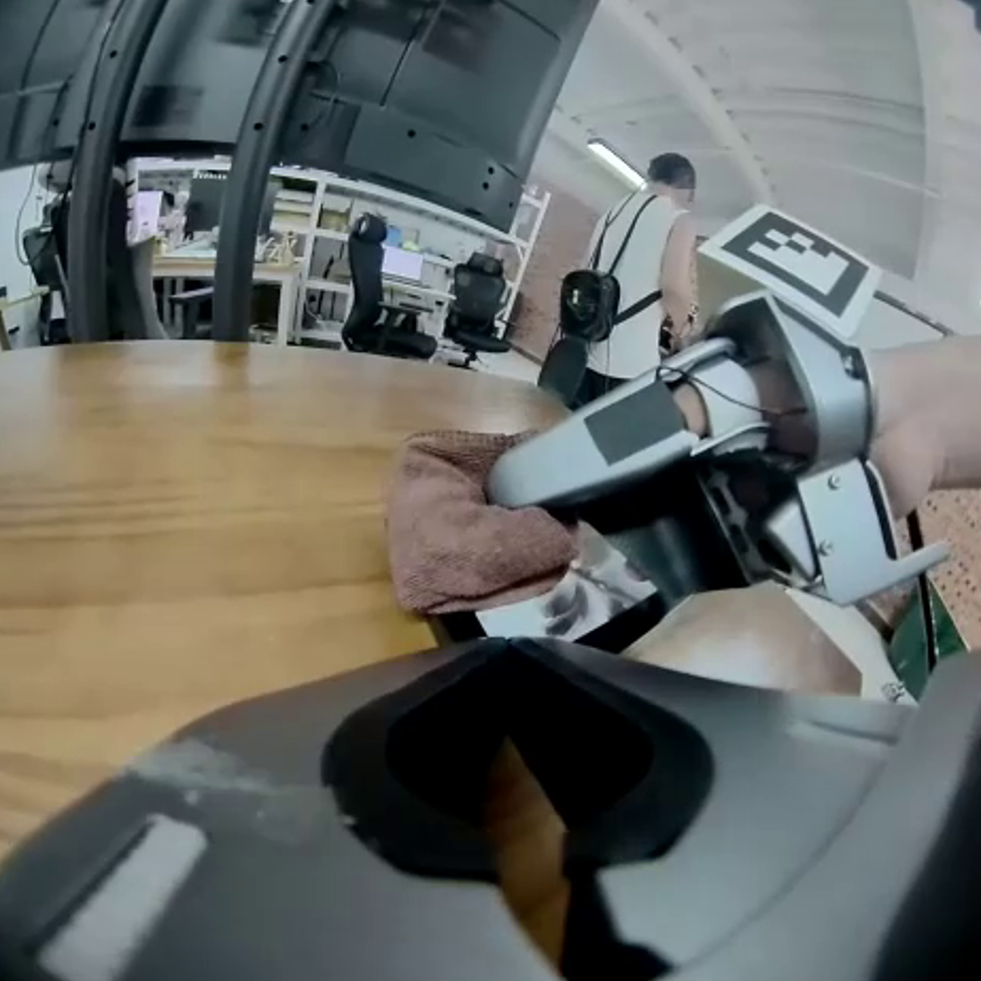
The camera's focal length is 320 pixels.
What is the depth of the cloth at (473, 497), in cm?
13.0
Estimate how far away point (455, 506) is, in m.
0.12
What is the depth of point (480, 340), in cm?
261.6
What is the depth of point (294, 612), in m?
0.11
